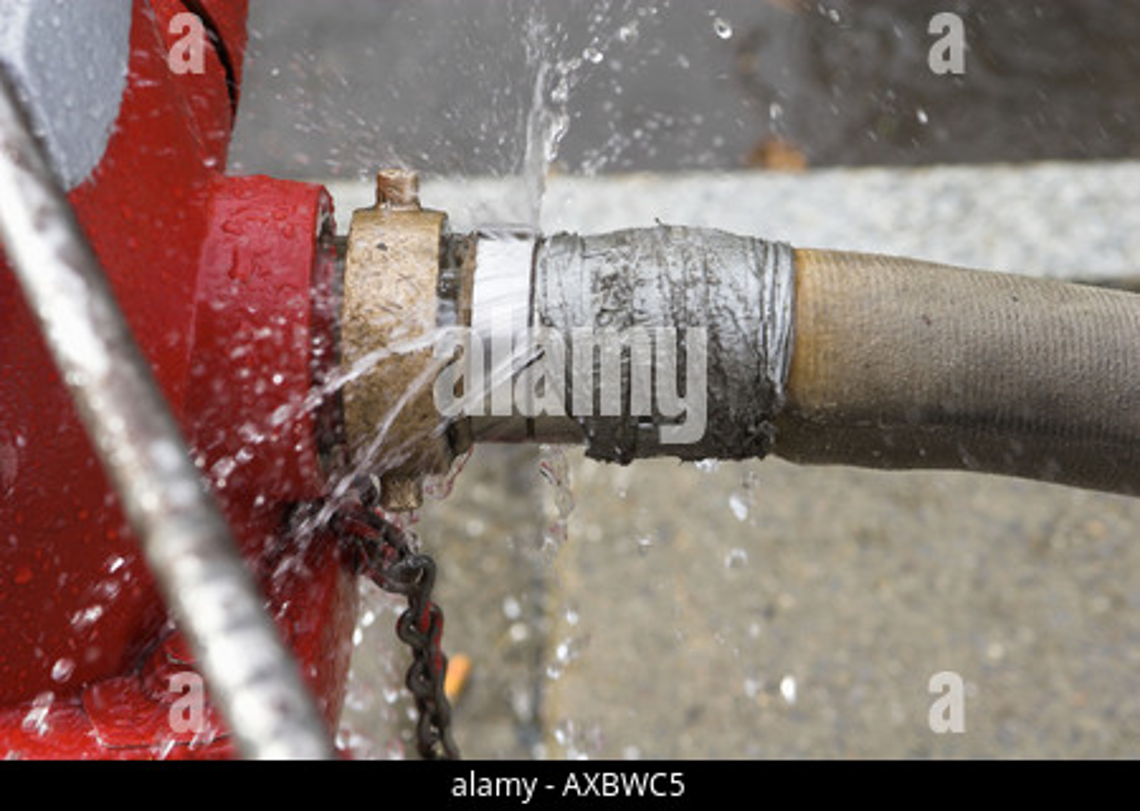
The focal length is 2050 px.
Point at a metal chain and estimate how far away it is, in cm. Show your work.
Pixel: (411, 622)
Edges: (371, 503), (454, 759)
Span in pixels = sqrt((454 - 371)^2 + (759 - 503)^2) = 269 px
Real span: about 8.5 cm
Distance from the camera = focal length * real span / span in pixels = 2050 * 8.5 / 269 = 64.8 cm
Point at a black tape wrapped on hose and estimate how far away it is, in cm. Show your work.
Pixel: (680, 328)
Edges: (548, 239), (773, 416)
Span in pixels = sqrt((773 - 548)^2 + (416 - 239)^2) = 286 px
Real span: about 8.4 cm
Distance from the camera = focal length * real span / span in pixels = 2050 * 8.4 / 286 = 60.2 cm
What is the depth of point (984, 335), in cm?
59.4
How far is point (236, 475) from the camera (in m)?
0.601
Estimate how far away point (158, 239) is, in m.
0.576
